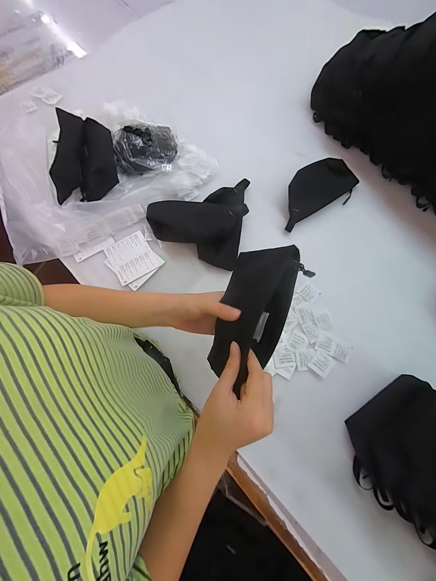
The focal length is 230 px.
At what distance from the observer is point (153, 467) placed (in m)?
0.217

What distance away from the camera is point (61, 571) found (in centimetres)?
13.7

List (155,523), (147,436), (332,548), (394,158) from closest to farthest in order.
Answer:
(147,436) → (155,523) → (332,548) → (394,158)

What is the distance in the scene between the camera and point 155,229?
1.641 feet

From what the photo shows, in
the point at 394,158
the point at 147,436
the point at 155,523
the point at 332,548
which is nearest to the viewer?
the point at 147,436

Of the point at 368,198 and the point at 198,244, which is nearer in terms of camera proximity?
the point at 198,244

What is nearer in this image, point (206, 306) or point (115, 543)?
point (115, 543)

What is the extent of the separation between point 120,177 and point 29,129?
216mm

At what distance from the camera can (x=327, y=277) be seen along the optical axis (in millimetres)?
515

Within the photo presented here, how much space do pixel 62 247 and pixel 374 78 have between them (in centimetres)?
73.0

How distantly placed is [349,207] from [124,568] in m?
0.671

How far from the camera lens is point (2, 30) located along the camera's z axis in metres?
0.704

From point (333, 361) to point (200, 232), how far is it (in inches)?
14.50

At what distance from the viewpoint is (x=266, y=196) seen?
0.535 metres

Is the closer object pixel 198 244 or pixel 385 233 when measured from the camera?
pixel 198 244

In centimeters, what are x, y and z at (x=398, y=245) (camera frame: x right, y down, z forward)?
(42.1, -10.4, 54.2)

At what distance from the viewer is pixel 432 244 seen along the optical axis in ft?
1.742

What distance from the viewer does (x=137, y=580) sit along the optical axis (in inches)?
8.93

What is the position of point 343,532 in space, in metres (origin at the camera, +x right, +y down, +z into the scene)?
(0.208, 0.401, 0.383)

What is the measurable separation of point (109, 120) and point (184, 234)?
339 mm

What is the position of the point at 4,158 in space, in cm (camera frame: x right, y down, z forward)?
(-47.2, -29.2, 51.4)

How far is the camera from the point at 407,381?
43.3cm

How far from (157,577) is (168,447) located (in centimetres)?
12.9
